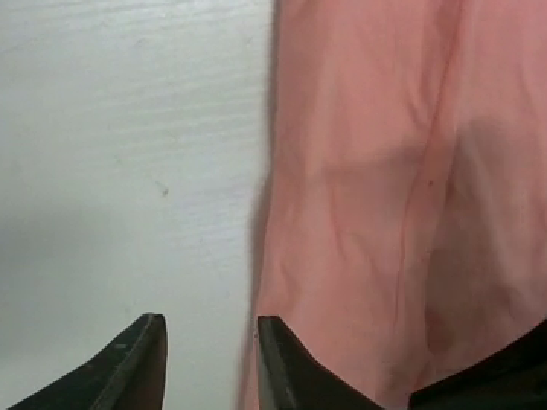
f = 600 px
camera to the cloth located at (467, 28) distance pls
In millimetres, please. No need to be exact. From the viewpoint of this photo, the cloth is 267mm away.
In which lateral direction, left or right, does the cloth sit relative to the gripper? To bring the tool in line with the cloth, nudge it right.
